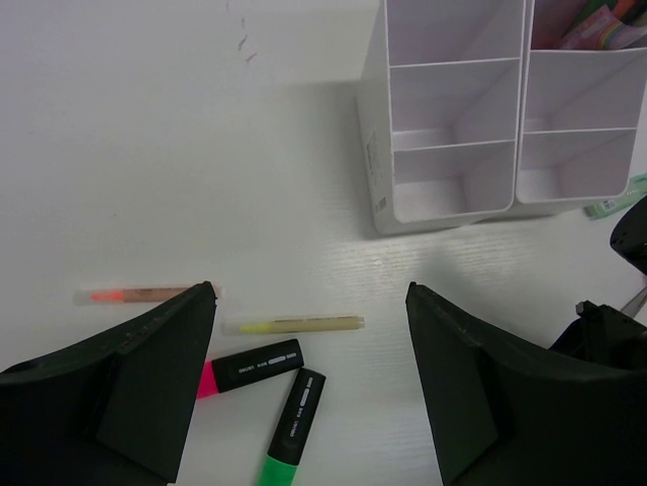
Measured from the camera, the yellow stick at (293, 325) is 34 centimeters away.
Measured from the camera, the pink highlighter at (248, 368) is 32 centimeters away.
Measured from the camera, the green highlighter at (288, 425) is 32 centimeters away.
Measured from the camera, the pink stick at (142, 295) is 33 centimeters away.
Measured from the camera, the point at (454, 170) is 34 centimeters away.
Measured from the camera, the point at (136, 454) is 9 centimeters away.
